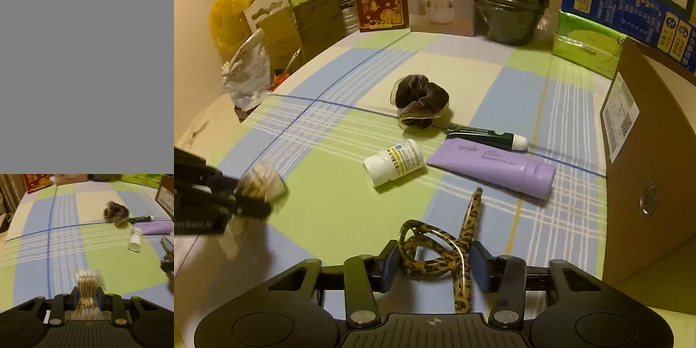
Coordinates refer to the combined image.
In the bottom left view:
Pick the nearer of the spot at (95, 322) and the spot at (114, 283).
the spot at (95, 322)
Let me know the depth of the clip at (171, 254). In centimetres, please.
17.5 centimeters
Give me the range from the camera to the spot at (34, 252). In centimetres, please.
21.5 centimeters
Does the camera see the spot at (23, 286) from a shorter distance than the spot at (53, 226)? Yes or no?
yes
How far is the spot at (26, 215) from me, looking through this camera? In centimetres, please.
28.3 centimeters
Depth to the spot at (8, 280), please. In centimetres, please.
18.2 centimeters
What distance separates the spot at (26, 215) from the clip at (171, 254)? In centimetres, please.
38.8 centimeters
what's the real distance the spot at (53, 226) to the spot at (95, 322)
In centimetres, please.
24.2 centimeters
